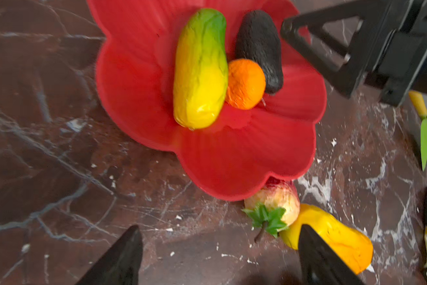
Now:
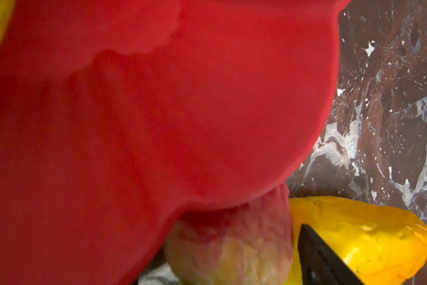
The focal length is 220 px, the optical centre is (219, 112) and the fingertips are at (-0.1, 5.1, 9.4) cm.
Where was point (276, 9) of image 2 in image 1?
[291, 116]
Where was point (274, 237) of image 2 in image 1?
[294, 193]
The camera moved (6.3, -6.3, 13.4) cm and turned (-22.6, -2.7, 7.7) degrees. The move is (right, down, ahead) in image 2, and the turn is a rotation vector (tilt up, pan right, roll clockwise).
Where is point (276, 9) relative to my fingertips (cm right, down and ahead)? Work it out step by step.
In image 1: (291, 116)
Lens distortion: small
Corrected for the turn = (291, 116) rotated by (22.6, 2.7, -7.7) degrees = (303, 13)
Parallax in x = 303 - 276 = 27 px
Pixels from centre = 303 - 219 = 84 px
Depth = (focal length · move right - pixels from centre · move ahead) / parallax = (220 · 6.3 - 84 · 13.4) / 27 = (1386 - 1125.6) / 27 = 260.4 / 27 = 9.6 cm
Right of the camera ≈ 2.5 cm
Down from the camera ≈ -4.2 cm
Offset = (right, down, depth) - fingertips = (2.5, -4.2, 9.6) - (-0.1, 5.1, 9.4) = (2.6, -9.3, 0.2) cm
Between the fingers? no
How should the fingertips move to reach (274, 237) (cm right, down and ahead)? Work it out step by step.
In image 1: (294, 193)
Lens distortion: small
Corrected for the turn = (294, 193) rotated by (22.6, 2.7, -7.7) degrees = (306, 93)
Parallax in y = 93 - 237 = -144 px
Pixels from centre = 93 - 112 = -19 px
Depth = (focal length · move down - pixels from centre · move ahead) / parallax = (220 · (-6.3) - (-19) · 13.4) / (-144) = (-1386 - (-254.6)) / (-144) = -1131.4 / (-144) = 7.9 cm
Right of the camera ≈ 2.0 cm
Down from the camera ≈ 4.2 cm
Offset = (right, down, depth) - fingertips = (2.0, 4.2, 7.9) - (-0.1, 5.1, 9.4) = (2.1, -0.9, -1.5) cm
Between the fingers? maybe
